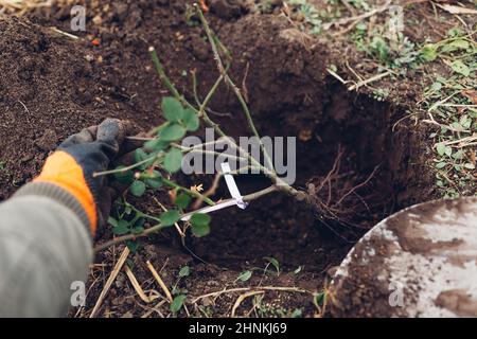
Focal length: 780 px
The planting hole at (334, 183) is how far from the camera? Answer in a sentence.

Measured from the camera, the planting hole at (334, 183) is 129 cm away.

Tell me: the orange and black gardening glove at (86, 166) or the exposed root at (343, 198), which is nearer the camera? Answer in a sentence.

Between the orange and black gardening glove at (86, 166) and the exposed root at (343, 198), the lens is nearest to the orange and black gardening glove.

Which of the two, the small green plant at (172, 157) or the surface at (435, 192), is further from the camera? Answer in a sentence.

Between the small green plant at (172, 157) and the surface at (435, 192), the object deeper in the scene is the surface at (435, 192).

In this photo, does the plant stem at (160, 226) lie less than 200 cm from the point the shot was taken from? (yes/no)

Yes

